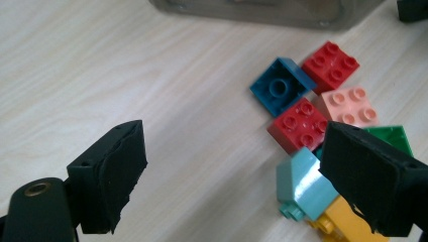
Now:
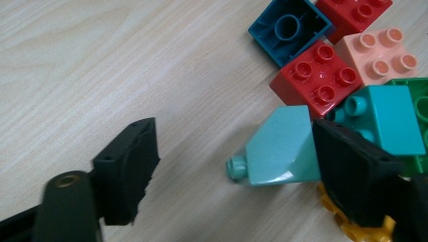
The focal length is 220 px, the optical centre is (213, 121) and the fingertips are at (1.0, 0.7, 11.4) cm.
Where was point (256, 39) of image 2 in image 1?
[256, 95]
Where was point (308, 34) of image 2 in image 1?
[294, 93]
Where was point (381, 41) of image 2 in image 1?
[349, 98]
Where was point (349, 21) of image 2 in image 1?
[326, 81]
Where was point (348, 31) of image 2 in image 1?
[326, 89]
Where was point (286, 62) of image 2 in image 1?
[278, 112]
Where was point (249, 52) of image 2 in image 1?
[251, 104]
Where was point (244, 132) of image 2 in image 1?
[249, 167]
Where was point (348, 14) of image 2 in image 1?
[325, 76]
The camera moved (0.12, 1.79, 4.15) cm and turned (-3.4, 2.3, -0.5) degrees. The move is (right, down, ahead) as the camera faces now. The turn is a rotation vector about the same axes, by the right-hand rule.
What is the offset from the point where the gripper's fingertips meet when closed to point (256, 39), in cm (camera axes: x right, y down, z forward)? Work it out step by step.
Match in image 1: (256, 95)
Lens distortion: small
With the camera's turn undone = (256, 95) rotated by (3.4, -2.3, 0.5) degrees = (248, 82)
Parallax in y = 82 − 39 = 43 px
Pixels from centre = 82 − 121 = -39 px
Depth = (focal length × move down − pixels from centre × move ahead) / parallax = (220 × 1.79 − (-39) × 4.15) / 43 = (393.8 − (-161.85)) / 43 = 555.65 / 43 = 12.9 cm
Right of the camera = (x − centre x) × depth / focal length = (256 − 213) × 12.9 / 220 = 2.5 cm
Down from the camera = (y − centre y) × depth / focal length = (39 − 121) × 12.9 / 220 = -4.8 cm
Offset = (right, down, depth) − fingertips = (2.5, -4.8, 12.9) − (1.0, 0.7, 11.4) = (1.5, -5.5, 1.5) cm
Is that point where the fingertips would close? no
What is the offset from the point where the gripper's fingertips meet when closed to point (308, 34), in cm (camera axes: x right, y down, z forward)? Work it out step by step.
Match in image 1: (294, 93)
Lens distortion: small
With the camera's turn undone = (294, 93) rotated by (3.4, -2.3, 0.5) degrees = (285, 81)
Parallax in y = 81 − 34 = 47 px
Pixels from centre = 81 − 121 = -40 px
Depth = (focal length × move down − pixels from centre × move ahead) / parallax = (220 × 1.79 − (-40) × 4.15) / 47 = (393.8 − (-166)) / 47 = 559.8 / 47 = 11.9 cm
Right of the camera = (x − centre x) × depth / focal length = (308 − 213) × 11.9 / 220 = 5.1 cm
Down from the camera = (y − centre y) × depth / focal length = (34 − 121) × 11.9 / 220 = -4.7 cm
Offset = (right, down, depth) − fingertips = (5.1, -4.7, 11.9) − (1.0, 0.7, 11.4) = (4.1, -5.4, 0.5) cm
Is that point where the fingertips would close? no
